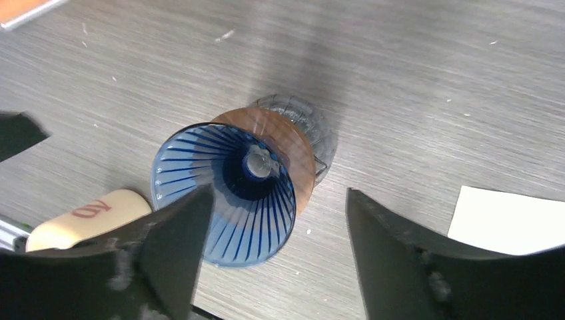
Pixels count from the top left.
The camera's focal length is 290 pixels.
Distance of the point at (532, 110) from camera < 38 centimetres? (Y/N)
Y

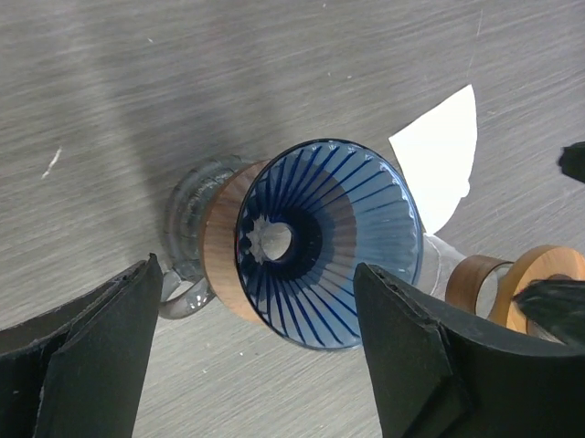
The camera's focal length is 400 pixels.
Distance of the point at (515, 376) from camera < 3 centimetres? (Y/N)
N

